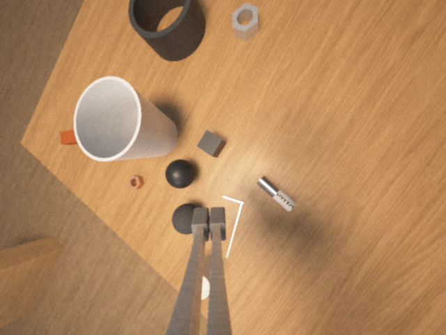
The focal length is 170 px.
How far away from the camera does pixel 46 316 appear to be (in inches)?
57.14

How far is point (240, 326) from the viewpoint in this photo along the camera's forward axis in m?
0.227

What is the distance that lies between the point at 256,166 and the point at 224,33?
0.193m

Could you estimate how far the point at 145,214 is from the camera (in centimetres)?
26.9

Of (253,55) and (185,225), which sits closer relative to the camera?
(185,225)

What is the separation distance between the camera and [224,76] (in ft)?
0.789

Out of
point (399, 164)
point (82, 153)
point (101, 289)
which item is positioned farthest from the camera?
point (101, 289)

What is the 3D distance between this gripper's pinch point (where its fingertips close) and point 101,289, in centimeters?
175.2

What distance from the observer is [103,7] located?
301 millimetres

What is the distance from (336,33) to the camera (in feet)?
0.674

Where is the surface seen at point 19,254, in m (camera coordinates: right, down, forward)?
(-1.438, 0.612, 1.214)

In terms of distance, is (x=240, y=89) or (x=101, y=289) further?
(x=101, y=289)

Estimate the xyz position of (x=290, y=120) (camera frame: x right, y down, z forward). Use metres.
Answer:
(0.086, -0.058, 0.217)

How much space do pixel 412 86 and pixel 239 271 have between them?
0.294 metres

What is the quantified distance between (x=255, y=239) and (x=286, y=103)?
0.178 meters

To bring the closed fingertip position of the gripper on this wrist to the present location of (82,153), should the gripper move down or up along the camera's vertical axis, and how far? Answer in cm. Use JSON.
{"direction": "up", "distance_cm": 5.8}

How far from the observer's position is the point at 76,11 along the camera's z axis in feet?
4.747

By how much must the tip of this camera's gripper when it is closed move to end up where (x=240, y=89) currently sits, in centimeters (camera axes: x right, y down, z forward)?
(3.2, -13.8, 11.7)

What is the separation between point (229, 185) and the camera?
235 millimetres

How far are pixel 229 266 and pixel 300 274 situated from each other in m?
0.088

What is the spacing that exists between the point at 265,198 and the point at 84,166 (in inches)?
12.28

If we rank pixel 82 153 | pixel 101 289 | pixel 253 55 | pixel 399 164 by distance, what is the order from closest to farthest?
pixel 399 164
pixel 253 55
pixel 82 153
pixel 101 289

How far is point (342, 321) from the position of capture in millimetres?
197

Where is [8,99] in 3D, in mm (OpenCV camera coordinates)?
(-2056, -652, 1651)

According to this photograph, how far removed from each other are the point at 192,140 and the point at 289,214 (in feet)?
0.539

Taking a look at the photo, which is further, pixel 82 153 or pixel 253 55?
pixel 82 153

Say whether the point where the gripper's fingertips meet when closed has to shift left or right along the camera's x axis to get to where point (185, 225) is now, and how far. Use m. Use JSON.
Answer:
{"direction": "left", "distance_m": 0.037}
